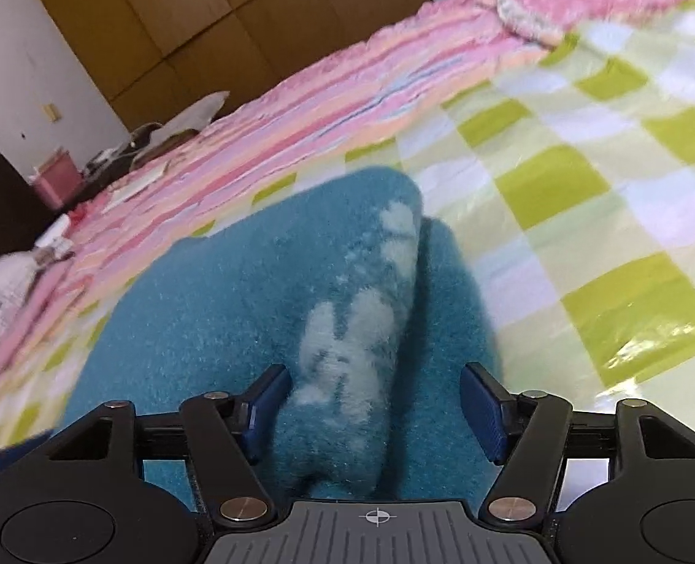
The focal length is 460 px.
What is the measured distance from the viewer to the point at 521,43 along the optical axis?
460 mm

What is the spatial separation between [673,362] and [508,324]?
3.00 inches

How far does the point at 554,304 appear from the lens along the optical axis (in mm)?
185

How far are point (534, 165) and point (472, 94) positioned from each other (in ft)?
0.581

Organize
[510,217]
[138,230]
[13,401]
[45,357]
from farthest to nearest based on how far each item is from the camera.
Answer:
1. [138,230]
2. [45,357]
3. [13,401]
4. [510,217]

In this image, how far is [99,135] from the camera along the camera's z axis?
1.949 metres

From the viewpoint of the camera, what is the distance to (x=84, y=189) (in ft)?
4.505

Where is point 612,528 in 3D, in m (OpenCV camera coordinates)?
(0.036, 0.035, 0.049)

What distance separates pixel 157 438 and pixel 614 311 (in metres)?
0.168

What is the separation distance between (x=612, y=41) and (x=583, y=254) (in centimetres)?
26.8

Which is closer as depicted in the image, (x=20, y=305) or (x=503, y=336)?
(x=503, y=336)

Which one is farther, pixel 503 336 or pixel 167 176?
pixel 167 176

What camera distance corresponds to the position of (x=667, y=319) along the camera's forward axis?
146 millimetres

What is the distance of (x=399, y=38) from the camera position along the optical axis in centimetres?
76.4

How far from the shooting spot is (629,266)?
172 millimetres

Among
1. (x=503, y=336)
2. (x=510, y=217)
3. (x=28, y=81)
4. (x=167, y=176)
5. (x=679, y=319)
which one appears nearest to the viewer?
(x=679, y=319)

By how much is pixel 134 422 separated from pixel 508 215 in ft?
0.713

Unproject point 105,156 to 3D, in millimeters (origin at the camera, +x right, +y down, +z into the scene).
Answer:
(-990, -496, 1621)

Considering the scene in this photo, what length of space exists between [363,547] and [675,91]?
0.346m

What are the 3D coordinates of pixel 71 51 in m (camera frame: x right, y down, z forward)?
(-1.470, -1.176, 1.849)

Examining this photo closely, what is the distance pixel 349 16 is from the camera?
6.064 ft

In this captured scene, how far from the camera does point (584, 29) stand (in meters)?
0.350

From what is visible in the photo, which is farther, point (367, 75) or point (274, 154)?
point (367, 75)
